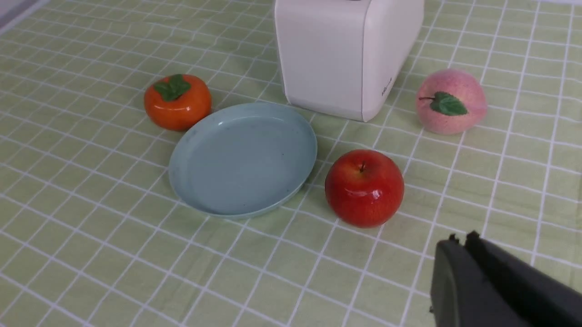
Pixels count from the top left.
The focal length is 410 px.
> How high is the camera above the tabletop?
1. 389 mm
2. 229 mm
1. 389 mm
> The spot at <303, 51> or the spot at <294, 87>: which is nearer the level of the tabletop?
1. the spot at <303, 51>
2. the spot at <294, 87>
2. the spot at <294, 87>
